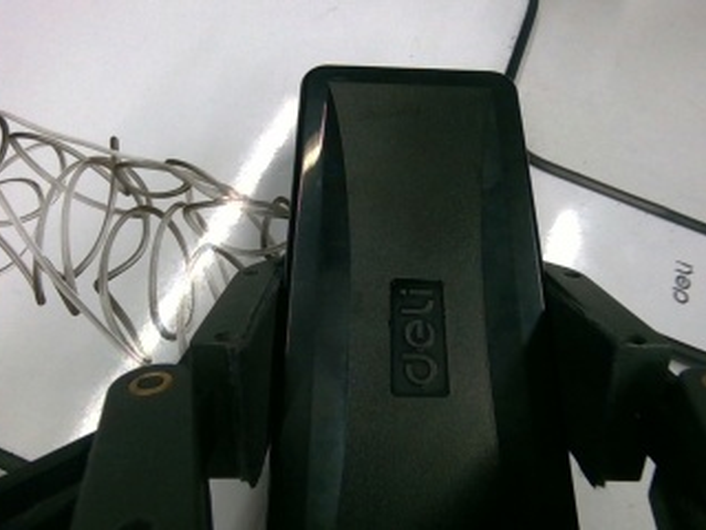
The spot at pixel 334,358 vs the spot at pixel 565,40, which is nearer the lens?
The spot at pixel 334,358
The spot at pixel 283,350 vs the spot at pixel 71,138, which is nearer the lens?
The spot at pixel 283,350
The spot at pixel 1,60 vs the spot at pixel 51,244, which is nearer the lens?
The spot at pixel 51,244
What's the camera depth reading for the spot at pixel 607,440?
6.6 centimeters
